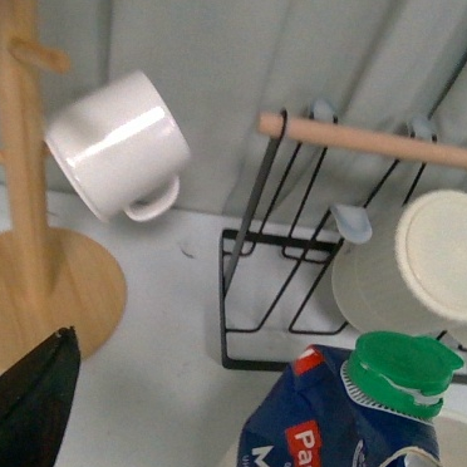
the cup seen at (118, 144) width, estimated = 6.5 cm
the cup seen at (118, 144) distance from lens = 27.2 cm
